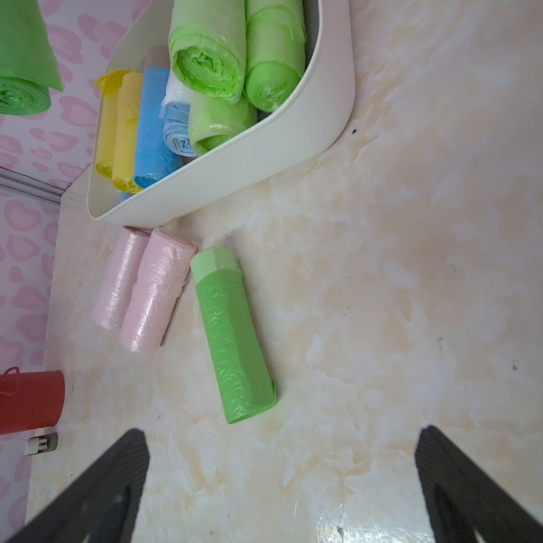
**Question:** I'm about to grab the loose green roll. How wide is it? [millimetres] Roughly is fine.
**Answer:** 43 mm

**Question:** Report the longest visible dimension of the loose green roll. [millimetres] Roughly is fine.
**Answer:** 147 mm

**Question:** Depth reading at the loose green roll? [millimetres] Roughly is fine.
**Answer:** 262 mm

